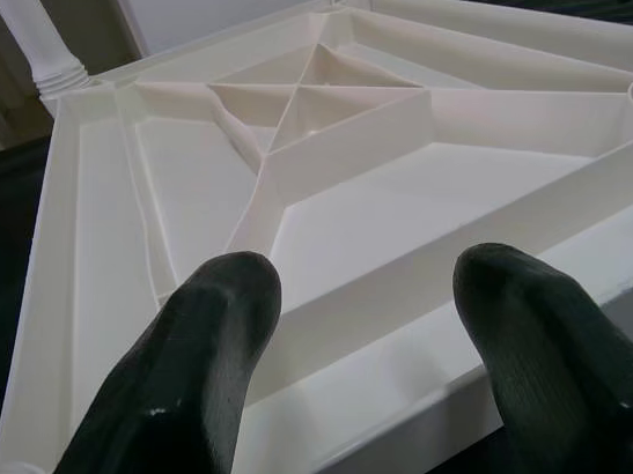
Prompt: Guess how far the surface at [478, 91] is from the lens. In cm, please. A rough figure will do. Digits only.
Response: 23

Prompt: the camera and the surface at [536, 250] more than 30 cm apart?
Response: no

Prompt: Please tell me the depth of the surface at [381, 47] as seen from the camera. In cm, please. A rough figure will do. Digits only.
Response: 40

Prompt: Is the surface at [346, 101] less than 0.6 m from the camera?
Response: yes

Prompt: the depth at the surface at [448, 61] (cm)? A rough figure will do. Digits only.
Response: 31

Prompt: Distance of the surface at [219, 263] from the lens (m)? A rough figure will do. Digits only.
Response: 0.09

